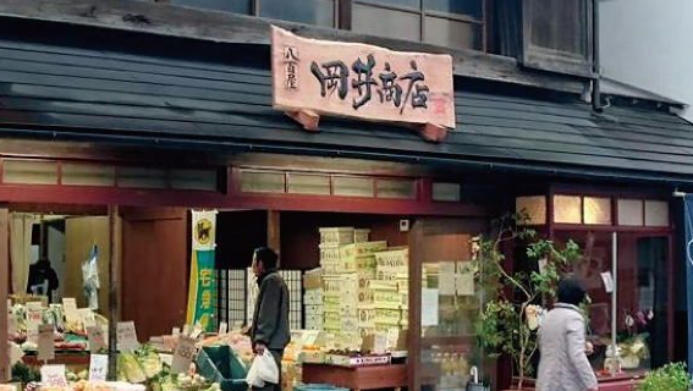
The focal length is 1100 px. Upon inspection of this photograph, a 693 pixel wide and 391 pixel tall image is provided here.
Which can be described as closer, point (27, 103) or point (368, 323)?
point (27, 103)

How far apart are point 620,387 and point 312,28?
526 centimetres

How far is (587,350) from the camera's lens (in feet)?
38.0

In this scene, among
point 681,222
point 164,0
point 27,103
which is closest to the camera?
point 27,103

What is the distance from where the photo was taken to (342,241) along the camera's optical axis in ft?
42.2

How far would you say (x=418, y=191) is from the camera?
38.1 ft

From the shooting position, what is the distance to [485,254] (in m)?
12.1

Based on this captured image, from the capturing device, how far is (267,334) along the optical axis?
1168 cm

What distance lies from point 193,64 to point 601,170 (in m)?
4.58

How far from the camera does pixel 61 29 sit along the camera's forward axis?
10.3 meters

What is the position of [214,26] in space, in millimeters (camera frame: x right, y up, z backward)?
(-1340, 1716, -11215)

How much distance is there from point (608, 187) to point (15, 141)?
22.4 feet

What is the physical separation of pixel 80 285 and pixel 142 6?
633 cm

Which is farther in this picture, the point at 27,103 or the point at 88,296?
the point at 88,296

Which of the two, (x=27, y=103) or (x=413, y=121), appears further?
(x=413, y=121)

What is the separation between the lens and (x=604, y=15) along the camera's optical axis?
17.4 meters

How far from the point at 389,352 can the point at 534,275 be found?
175 centimetres

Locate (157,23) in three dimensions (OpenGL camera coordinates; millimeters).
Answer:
(-1859, 1684, -10836)

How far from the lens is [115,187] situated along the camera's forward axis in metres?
9.70

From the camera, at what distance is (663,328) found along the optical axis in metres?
13.6

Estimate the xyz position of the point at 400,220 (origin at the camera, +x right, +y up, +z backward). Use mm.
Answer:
(574, -269, -11809)

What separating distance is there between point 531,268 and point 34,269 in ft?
24.3

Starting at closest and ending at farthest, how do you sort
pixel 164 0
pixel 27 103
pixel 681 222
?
pixel 27 103, pixel 164 0, pixel 681 222
